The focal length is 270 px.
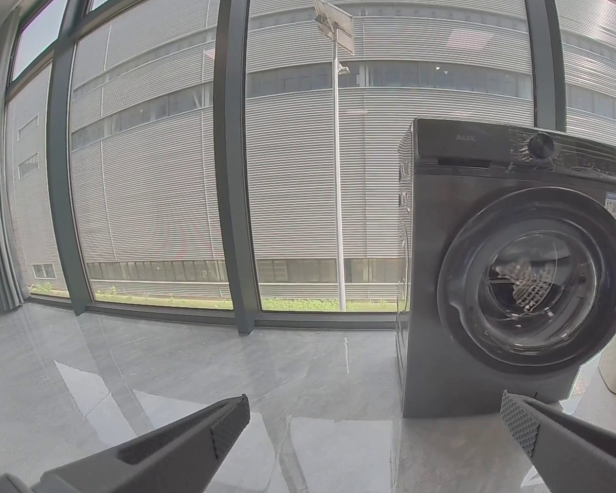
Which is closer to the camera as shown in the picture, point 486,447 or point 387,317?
point 486,447

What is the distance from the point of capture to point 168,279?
1.556m

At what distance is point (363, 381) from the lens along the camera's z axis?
886mm

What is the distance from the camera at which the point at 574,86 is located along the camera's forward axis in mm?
733

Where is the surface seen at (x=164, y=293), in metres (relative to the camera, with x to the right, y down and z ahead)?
(-0.894, 0.272, 1.592)

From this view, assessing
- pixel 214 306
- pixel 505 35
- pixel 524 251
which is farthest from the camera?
pixel 214 306

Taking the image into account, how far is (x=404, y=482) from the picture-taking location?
1.571ft

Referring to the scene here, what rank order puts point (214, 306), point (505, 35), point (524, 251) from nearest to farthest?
1. point (524, 251)
2. point (505, 35)
3. point (214, 306)

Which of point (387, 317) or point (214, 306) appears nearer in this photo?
point (387, 317)

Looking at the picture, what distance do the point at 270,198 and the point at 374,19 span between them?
97.0 cm

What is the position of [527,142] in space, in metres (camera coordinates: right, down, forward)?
(0.456, -0.237, 0.431)

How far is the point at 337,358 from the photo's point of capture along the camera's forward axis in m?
1.046

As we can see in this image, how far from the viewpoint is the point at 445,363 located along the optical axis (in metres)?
0.591

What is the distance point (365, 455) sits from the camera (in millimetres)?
582

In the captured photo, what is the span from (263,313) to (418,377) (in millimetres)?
957

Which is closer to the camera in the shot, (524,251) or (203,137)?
(524,251)

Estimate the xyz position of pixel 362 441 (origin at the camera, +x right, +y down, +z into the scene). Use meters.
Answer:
(0.130, 0.548, 0.630)

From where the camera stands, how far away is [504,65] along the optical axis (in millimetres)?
879

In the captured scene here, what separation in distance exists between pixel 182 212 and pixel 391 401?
1335 millimetres

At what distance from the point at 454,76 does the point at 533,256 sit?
926mm

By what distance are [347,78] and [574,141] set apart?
953mm

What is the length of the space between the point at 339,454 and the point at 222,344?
2.666 ft

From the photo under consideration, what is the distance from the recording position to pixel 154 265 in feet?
5.104
